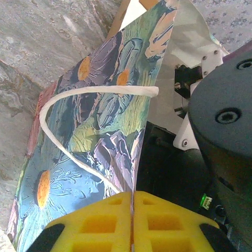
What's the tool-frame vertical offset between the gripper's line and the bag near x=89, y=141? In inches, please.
0.1 inches up.
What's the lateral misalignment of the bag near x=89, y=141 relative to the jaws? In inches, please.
1.1 inches left.
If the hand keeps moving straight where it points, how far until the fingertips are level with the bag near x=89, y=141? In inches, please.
2.0 inches.
